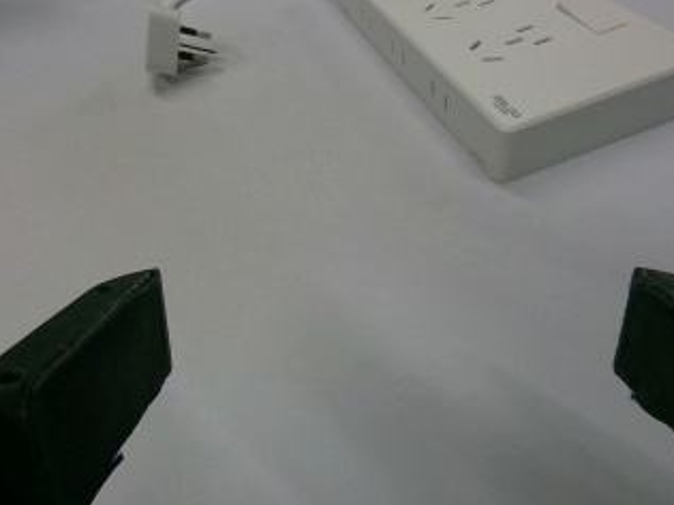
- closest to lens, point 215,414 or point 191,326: Point 215,414
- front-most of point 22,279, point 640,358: Point 640,358
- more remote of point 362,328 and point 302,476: Point 362,328
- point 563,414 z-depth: 4.7 inches
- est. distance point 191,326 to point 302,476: 2.6 inches
